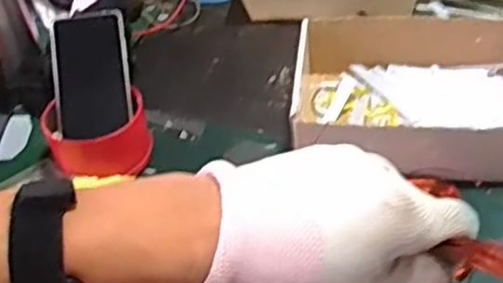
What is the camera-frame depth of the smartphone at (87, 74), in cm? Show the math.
Opposite edges: (85, 12), (96, 138)
Actual span across the line of sight ≈ 13.4 cm
Span in the image = √((96 - 85)² + (138 - 12)²) = 126 px
Focal length ≈ 680 px
Distance = focal length · actual span / span in the image = 680 · 13.4 / 126 = 72.3 cm
